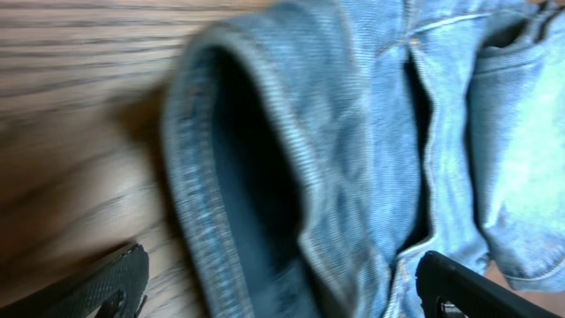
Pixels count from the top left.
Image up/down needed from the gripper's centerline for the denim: up
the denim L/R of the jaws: right
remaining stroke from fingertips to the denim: 0.095 m
